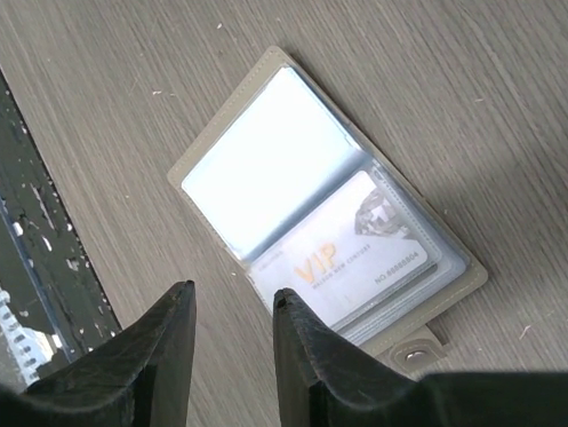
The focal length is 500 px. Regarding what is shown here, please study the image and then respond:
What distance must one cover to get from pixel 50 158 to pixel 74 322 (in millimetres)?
125

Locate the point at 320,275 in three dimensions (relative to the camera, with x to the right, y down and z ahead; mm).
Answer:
(19, 32, 260)

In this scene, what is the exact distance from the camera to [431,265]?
234 mm

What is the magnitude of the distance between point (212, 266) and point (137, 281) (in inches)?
2.51

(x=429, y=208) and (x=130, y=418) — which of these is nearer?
(x=130, y=418)

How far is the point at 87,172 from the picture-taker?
0.341 metres

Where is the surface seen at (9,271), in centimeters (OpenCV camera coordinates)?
(-22.4, 4.8, 38.4)

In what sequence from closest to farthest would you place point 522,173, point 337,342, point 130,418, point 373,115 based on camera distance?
point 130,418
point 337,342
point 522,173
point 373,115

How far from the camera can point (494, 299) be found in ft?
0.801

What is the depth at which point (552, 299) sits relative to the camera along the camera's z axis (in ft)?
0.768

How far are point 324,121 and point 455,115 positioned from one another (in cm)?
6.2

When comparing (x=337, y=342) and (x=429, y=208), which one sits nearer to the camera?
(x=337, y=342)

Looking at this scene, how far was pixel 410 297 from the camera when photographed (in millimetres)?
242

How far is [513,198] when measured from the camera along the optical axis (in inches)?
9.29

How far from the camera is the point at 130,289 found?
33.8cm

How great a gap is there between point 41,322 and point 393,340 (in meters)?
0.275

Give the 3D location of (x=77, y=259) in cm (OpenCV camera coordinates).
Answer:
(-15.4, 3.4, 35.5)

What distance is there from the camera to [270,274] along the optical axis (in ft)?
0.900

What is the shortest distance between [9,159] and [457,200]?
32.6 centimetres

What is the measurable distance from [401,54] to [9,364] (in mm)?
389

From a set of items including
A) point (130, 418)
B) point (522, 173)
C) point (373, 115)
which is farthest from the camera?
point (373, 115)

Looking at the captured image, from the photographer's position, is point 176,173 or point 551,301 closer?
point 551,301

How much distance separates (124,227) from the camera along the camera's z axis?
13.12 inches
